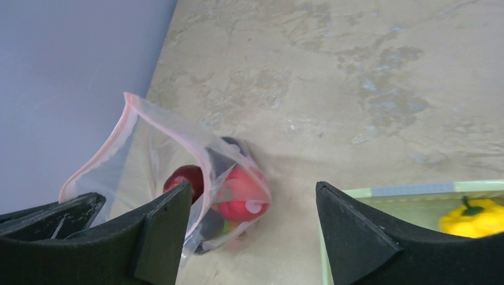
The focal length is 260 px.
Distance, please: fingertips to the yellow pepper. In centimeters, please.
roughly 25.6 cm
